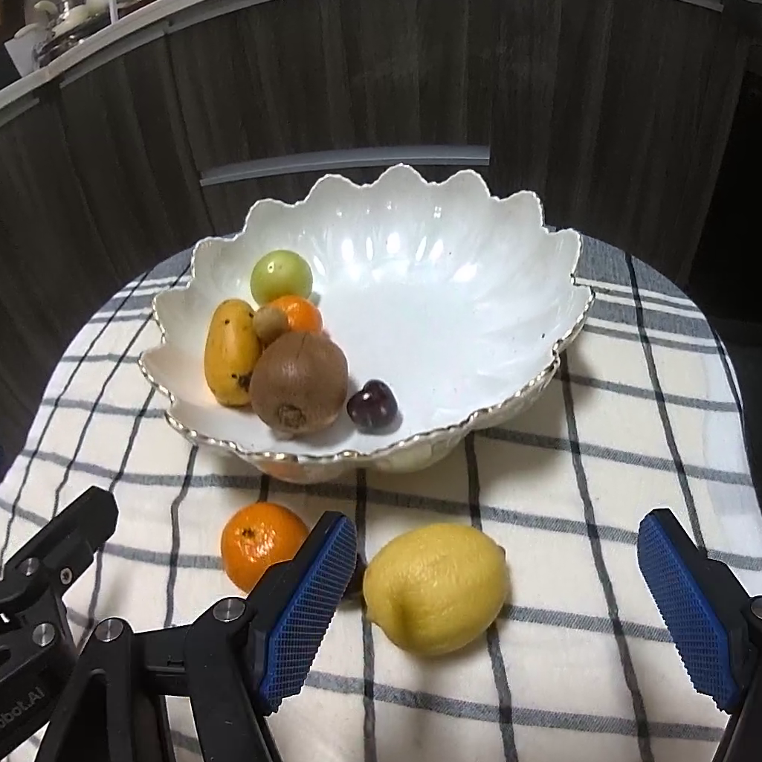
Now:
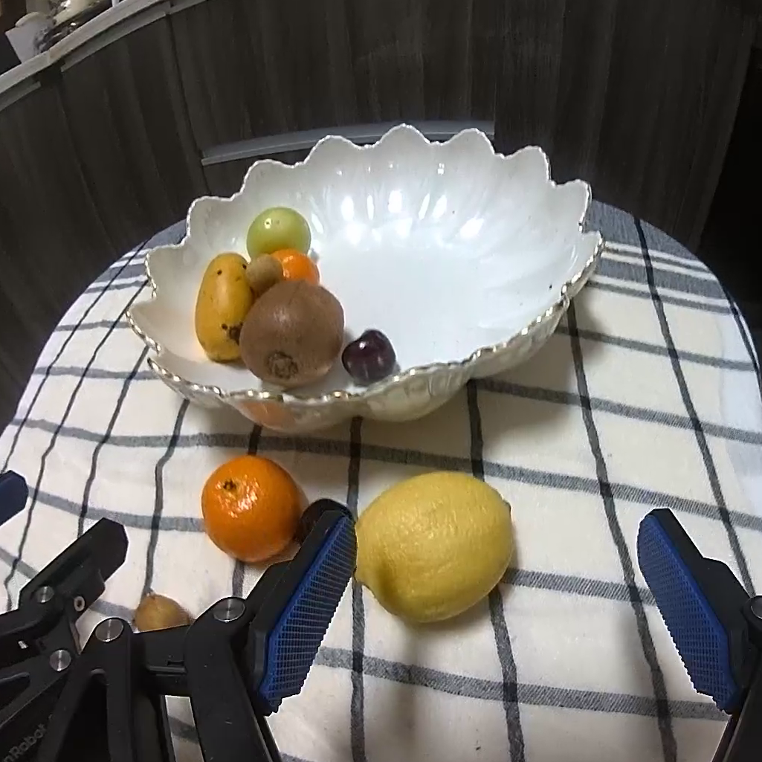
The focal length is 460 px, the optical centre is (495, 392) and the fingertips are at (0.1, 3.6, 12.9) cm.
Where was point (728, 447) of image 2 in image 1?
[709, 488]
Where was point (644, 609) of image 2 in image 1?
[626, 640]
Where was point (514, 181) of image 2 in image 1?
[508, 226]
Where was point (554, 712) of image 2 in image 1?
[544, 732]
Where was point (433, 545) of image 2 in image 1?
[436, 592]
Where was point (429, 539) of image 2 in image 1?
[433, 587]
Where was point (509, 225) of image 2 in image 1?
[504, 270]
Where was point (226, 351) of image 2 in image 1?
[236, 397]
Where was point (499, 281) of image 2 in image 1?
[495, 326]
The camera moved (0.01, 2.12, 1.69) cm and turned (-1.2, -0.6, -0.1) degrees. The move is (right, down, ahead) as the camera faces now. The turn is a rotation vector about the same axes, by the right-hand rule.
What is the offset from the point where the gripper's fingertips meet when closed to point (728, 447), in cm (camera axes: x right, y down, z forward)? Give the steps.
Same point in image 1: (709, 488)
Lens distortion: too large to triangulate
Depth by eye ≈ 22.7 cm
Right of the camera ≈ 12.7 cm
Down from the camera ≈ 3.0 cm
From the fingertips = (right, down, depth) - fingertips = (12.7, 3.0, 22.7) - (0.1, 3.6, 12.9) = (12.6, -0.6, 9.8) cm
Would closing now pinch that exact spot? no
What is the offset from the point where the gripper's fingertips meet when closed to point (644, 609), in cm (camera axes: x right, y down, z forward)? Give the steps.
Same point in image 1: (626, 640)
Lens distortion: too large to triangulate
Depth by eye ≈ 17.3 cm
Right of the camera ≈ 6.3 cm
Down from the camera ≈ 9.2 cm
From the fingertips = (right, down, depth) - fingertips = (6.3, 9.2, 17.3) - (0.1, 3.6, 12.9) = (6.2, 5.6, 4.4) cm
Would closing now pinch that exact spot? no
